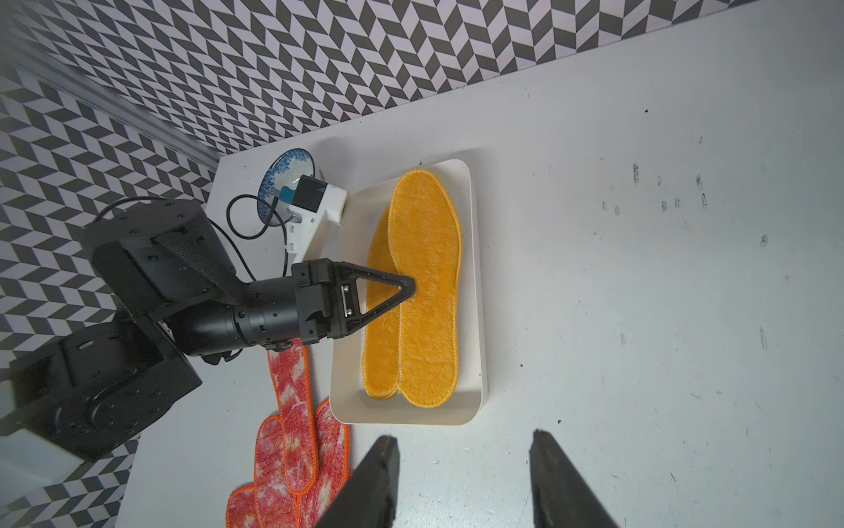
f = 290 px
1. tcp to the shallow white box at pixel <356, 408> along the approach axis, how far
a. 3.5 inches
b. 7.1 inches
b. 7.1 inches
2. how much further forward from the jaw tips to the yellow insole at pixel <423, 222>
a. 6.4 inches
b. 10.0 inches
b. 10.0 inches
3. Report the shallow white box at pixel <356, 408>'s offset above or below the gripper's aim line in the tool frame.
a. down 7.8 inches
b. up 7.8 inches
a. down 7.8 inches
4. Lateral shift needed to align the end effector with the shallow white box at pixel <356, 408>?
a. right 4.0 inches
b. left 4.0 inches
b. left 4.0 inches
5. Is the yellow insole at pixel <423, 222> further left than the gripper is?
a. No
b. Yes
b. Yes
